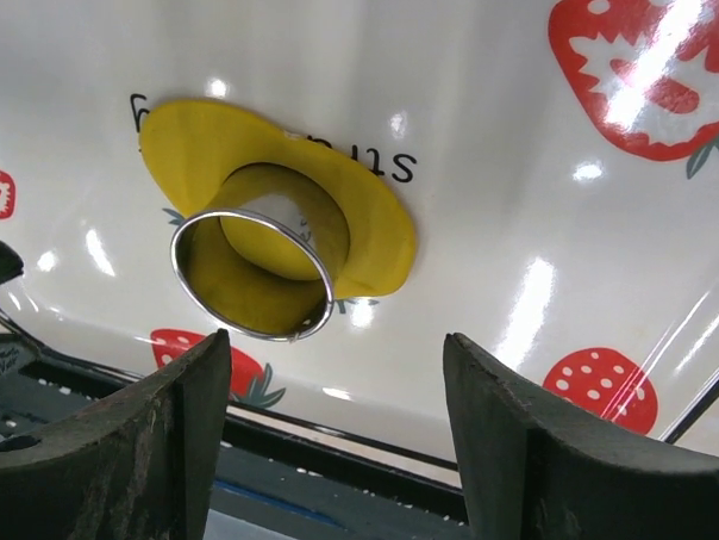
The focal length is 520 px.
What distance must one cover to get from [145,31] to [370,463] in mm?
264

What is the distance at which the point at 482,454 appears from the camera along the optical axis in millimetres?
107

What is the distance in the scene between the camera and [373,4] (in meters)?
0.144

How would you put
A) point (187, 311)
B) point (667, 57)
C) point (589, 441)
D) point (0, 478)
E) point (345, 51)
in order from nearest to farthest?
point (0, 478)
point (589, 441)
point (667, 57)
point (345, 51)
point (187, 311)

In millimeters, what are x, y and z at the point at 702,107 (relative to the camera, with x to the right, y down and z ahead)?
(93, -44, 139)

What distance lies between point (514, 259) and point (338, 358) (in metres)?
0.106

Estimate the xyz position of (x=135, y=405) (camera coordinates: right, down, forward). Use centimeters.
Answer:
(-4.0, 2.4, 9.0)

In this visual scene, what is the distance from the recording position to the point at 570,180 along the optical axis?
16.3cm

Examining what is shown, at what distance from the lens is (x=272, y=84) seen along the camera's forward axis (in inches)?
6.64

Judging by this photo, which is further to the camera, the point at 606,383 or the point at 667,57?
the point at 606,383

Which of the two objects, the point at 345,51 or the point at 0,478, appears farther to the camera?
the point at 345,51

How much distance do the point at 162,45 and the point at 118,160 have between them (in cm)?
5.9

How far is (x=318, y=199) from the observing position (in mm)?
185

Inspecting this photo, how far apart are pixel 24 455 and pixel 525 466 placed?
7.2 centimetres

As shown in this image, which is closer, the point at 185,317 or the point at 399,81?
the point at 399,81

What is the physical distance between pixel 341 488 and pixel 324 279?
230 mm

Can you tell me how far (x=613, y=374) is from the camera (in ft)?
0.699

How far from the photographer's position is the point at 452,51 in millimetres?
147

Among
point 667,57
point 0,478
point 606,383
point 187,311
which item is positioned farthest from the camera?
point 187,311

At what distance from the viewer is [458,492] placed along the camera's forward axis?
315 millimetres

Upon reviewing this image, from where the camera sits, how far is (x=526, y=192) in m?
0.170

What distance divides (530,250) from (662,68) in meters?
0.070

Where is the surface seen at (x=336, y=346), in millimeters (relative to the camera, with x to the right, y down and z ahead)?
(-11, 37, 250)
